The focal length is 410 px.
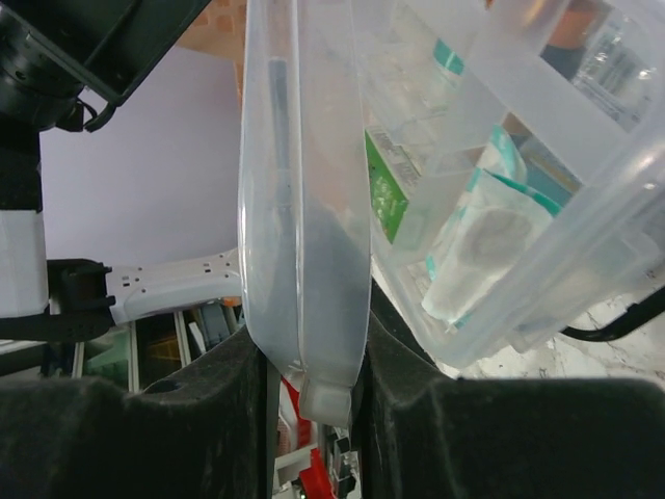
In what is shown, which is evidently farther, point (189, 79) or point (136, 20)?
point (189, 79)

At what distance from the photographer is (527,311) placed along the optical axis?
0.429 ft

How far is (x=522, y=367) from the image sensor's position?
1.061 feet

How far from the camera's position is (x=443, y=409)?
0.110ft

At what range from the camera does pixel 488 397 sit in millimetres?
33

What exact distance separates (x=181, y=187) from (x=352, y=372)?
2.642 feet

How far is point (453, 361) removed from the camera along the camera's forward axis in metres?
0.177

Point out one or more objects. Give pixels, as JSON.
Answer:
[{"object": "clear lid", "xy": [300, 188]}]

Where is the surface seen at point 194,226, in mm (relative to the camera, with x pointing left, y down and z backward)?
(301, -54, -879)

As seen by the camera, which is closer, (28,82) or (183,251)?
(28,82)

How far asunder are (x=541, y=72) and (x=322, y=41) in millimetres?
56

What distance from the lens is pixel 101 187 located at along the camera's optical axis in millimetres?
749

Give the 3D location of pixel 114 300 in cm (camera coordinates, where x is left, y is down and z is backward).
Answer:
(27.7, 6.3, -51.2)

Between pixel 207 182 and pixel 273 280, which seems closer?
pixel 273 280

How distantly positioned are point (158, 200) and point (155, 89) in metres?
0.217

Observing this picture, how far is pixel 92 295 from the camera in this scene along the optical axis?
507 millimetres

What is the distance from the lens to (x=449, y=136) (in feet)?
0.460

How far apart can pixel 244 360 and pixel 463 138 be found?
0.104 metres
